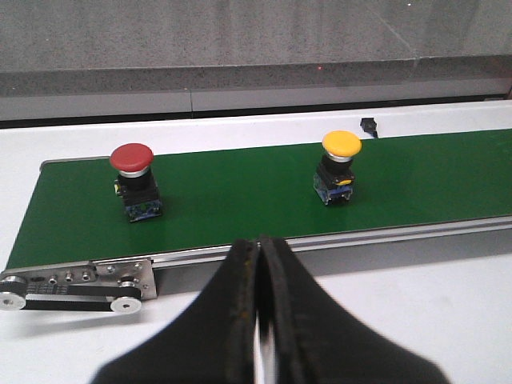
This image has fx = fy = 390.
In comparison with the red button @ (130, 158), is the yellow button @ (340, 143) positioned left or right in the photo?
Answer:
right
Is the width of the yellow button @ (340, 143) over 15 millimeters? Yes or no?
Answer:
yes
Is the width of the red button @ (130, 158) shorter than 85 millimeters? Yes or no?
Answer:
yes
